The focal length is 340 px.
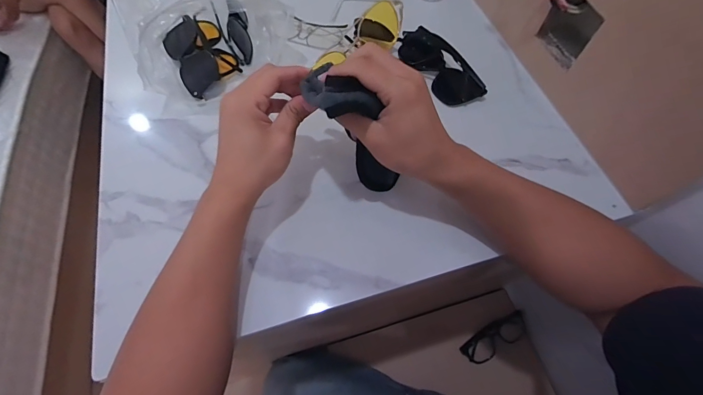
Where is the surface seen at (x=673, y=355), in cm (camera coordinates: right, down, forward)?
(28.6, 14.0, 29.8)

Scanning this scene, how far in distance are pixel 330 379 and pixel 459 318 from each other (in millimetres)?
304

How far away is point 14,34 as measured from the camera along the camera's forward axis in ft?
3.805

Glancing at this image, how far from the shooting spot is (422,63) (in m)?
0.486

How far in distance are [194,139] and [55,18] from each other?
1331mm

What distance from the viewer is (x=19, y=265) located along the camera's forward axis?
908mm

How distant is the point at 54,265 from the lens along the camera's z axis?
1037 millimetres

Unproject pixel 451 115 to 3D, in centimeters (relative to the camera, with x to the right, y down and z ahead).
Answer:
(13.7, -11.3, 46.3)

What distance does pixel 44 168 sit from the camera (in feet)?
3.552

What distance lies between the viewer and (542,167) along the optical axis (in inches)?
16.31

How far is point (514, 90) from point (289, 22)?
35.1 centimetres

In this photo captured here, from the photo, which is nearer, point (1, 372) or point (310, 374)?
point (310, 374)

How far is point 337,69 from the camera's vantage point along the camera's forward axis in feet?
0.952

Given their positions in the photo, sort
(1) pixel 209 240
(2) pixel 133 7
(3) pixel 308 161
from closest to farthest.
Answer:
1. (1) pixel 209 240
2. (3) pixel 308 161
3. (2) pixel 133 7

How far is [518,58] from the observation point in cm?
49.7

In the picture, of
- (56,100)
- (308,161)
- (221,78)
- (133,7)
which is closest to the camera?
(308,161)

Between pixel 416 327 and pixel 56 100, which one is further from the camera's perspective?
pixel 56 100

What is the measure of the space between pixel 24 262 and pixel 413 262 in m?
1.107

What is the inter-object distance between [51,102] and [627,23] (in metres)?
1.607

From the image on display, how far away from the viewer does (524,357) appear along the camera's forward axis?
2.227 ft

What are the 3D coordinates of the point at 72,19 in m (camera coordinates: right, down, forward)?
(-1.035, -0.662, 1.248)

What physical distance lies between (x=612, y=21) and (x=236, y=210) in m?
0.439

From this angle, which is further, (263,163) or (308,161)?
(308,161)
